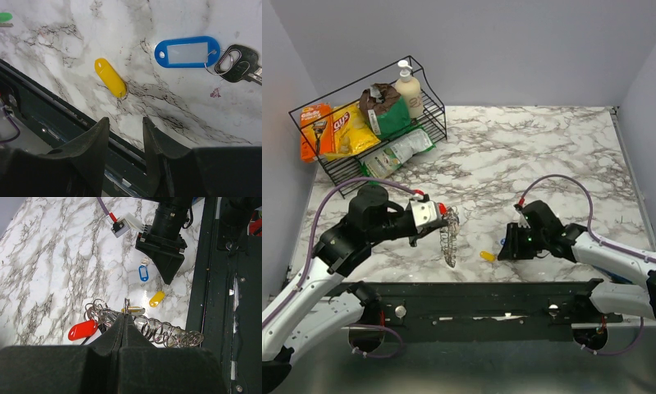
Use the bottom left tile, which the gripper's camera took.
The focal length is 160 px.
Prompt: How far away from the viewer does the spot at pixel (130, 332) sit in meters? Format: JSON
Response: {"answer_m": 0.098}

Prompt: The spot at pixel (231, 341) vs the spot at pixel (90, 220): is the first one nearer the camera? Format: JSON
Response: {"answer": true}

Prompt: From where this photo was taken, how far away is the spot at pixel (227, 287) in meters? Format: JSON
Response: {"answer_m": 0.388}

